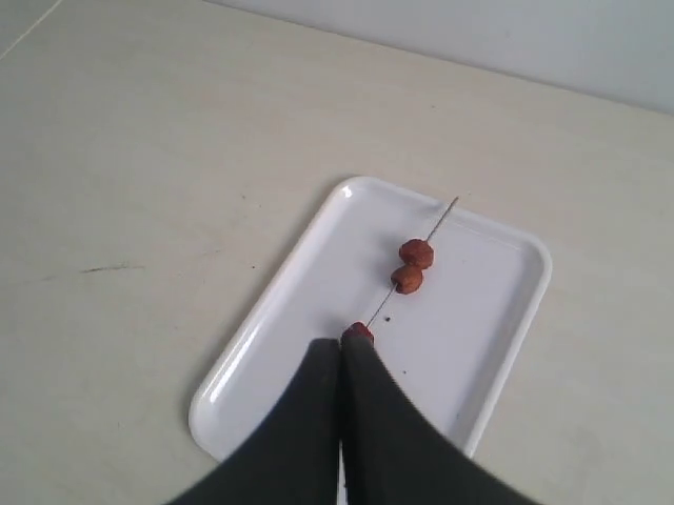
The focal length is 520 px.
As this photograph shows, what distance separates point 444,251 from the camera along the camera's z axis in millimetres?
420

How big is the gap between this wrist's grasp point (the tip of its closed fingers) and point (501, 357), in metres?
0.28

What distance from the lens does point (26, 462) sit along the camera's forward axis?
15.74 inches

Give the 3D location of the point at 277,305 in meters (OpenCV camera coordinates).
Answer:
(-0.047, 0.060, 0.421)

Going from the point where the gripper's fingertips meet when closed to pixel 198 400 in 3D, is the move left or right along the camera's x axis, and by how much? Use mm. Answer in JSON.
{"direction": "left", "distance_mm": 104}

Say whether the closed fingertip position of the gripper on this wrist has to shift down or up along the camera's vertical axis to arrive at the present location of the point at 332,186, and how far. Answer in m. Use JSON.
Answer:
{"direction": "up", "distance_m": 0.075}

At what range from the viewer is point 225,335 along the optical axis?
16.60 inches

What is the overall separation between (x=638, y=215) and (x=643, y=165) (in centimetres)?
4.9

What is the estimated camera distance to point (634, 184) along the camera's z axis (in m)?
0.42

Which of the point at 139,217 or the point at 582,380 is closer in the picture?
the point at 582,380

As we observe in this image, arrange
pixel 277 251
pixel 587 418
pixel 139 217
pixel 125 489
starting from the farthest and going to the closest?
pixel 139 217 > pixel 277 251 > pixel 125 489 > pixel 587 418

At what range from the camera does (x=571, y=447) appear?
0.34 m

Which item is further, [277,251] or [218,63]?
[218,63]

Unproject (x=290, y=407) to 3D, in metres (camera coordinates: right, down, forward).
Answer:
(-0.007, 0.029, 0.086)

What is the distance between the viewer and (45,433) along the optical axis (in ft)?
1.34

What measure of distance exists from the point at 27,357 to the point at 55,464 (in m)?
0.10

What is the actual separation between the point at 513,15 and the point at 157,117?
0.36 meters

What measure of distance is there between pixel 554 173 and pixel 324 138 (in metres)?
0.21

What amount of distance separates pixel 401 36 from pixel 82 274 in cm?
38.4

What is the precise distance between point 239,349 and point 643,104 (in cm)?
40.5

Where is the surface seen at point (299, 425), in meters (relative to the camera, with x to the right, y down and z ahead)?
(-0.005, 0.030, 0.080)

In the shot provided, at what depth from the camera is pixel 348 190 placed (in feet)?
1.52

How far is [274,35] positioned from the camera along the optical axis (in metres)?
0.59

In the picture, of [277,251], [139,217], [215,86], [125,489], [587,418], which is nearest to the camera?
[587,418]

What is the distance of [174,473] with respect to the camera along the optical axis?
14.80 inches

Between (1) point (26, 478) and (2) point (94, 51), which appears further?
(2) point (94, 51)

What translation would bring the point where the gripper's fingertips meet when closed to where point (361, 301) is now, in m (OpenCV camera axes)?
(0.019, 0.021, 0.291)
